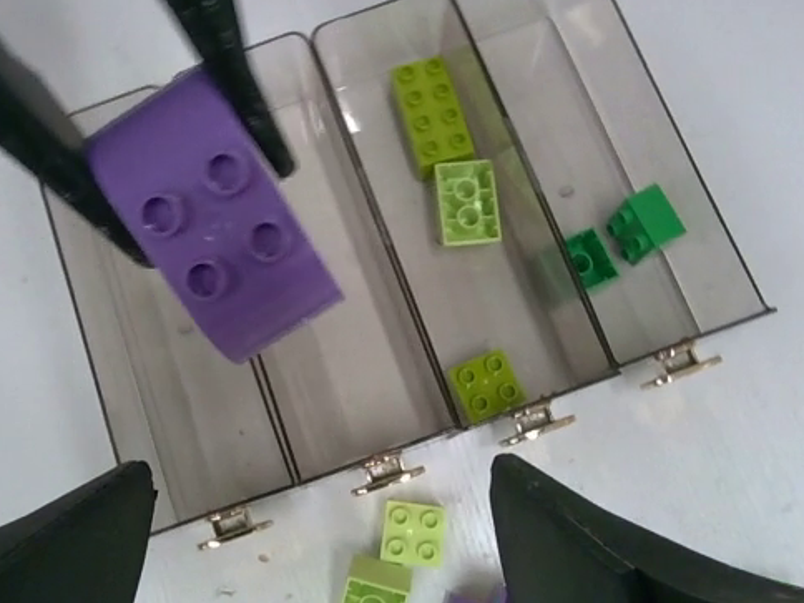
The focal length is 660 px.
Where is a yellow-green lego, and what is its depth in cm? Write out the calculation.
Pixel: (427, 102)
Opposite edges: (404, 125), (460, 109)
Size in pixels = sqrt((460 - 404)^2 + (125 - 109)^2) = 58 px
Physical size: about 3.2 cm
Distance from the camera = focal length * physical size / size in pixels = 660 * 3.2 / 58 = 36.4 cm
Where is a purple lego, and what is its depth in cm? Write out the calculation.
Pixel: (180, 171)
Opposite edges: (138, 106), (285, 333)
Size in pixels = sqrt((285 - 138)^2 + (333 - 106)^2) = 270 px
Physical size: about 5.8 cm
Distance from the camera = focal length * physical size / size in pixels = 660 * 5.8 / 270 = 14.2 cm
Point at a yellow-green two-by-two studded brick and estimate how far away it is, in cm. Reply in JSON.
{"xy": [379, 587], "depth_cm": 32.1}
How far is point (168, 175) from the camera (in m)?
0.137
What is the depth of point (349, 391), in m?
0.370
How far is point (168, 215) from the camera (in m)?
0.139
